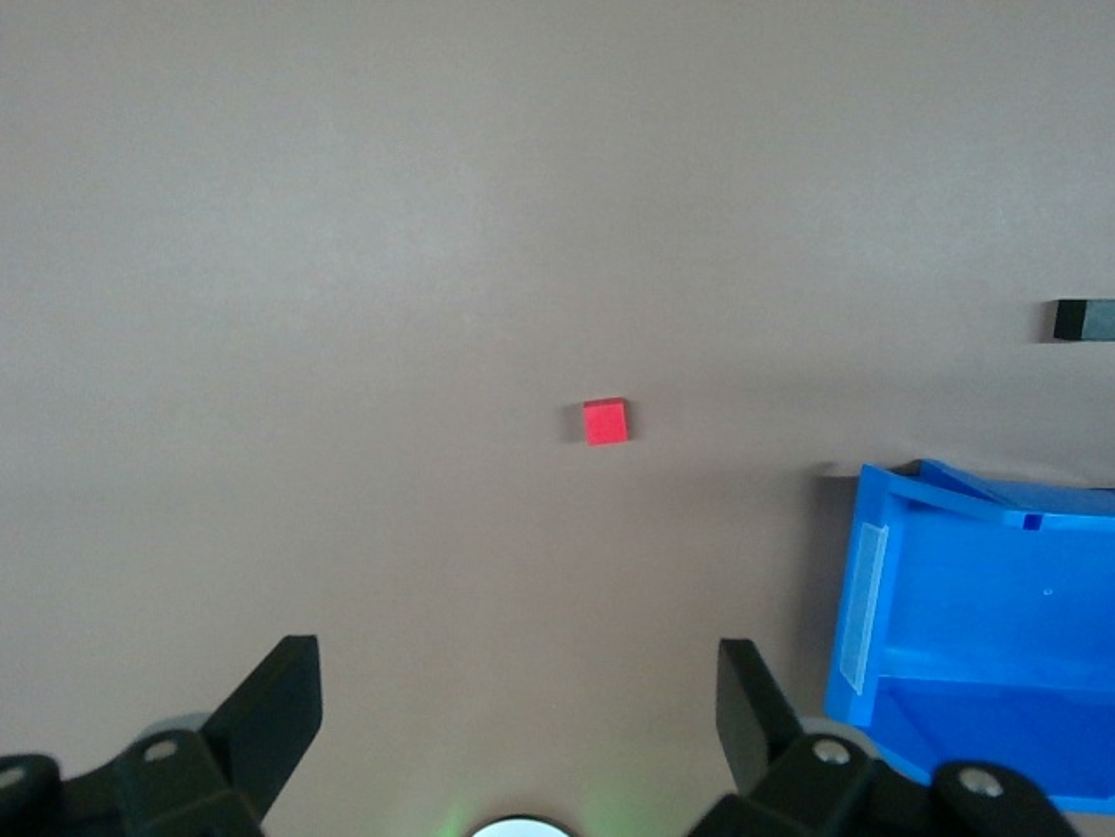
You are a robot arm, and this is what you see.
Depth reading at the bin at <976, 626>? (Unit: m)
Answer:
Approximately 0.645 m
Quick check: width of the red cube at <603, 422>? (Unit: m)
Answer:
Approximately 0.039 m
Give me the range from the camera to the black cube at <1082, 321>. (Unit: m)
Answer:
Approximately 0.577 m
